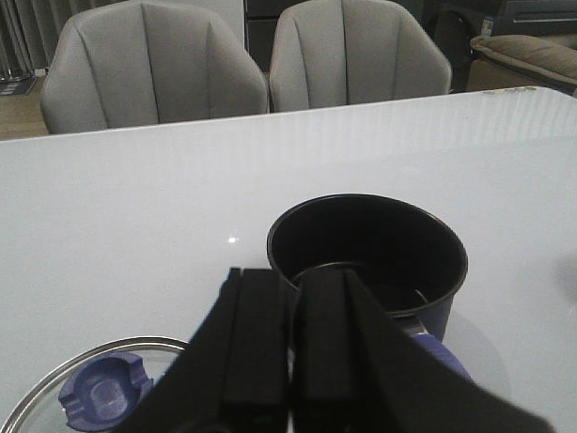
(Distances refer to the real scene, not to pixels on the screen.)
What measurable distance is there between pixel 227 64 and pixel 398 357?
3.408 ft

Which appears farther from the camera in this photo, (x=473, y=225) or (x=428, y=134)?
(x=428, y=134)

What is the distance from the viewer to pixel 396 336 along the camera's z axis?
0.086 meters

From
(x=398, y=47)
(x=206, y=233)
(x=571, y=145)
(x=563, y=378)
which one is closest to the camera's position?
(x=563, y=378)

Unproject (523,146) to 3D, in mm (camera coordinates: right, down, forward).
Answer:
(413, -124, 813)

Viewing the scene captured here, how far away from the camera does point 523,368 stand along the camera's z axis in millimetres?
414

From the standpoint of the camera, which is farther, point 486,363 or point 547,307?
point 547,307

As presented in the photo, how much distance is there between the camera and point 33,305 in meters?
0.476

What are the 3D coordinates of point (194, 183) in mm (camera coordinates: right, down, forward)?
(-141, -49, 691)

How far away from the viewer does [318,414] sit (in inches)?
3.20

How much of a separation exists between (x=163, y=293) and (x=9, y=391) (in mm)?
153

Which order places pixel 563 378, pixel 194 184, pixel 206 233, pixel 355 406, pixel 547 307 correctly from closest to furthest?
1. pixel 355 406
2. pixel 563 378
3. pixel 547 307
4. pixel 206 233
5. pixel 194 184

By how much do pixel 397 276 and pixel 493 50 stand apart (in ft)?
4.994

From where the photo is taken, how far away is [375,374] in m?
0.074

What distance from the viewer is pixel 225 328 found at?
0.299 ft

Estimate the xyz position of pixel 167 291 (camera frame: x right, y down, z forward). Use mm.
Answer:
(-127, 79, 493)

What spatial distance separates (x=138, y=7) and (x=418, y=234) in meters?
0.881

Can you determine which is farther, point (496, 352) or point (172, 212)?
point (172, 212)

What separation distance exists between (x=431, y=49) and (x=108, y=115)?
79.2 cm

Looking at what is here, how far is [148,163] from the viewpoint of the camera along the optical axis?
0.745 m

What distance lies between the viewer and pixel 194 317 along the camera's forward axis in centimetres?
46.2

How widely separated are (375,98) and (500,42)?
0.790 metres

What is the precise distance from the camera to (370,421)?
75 mm
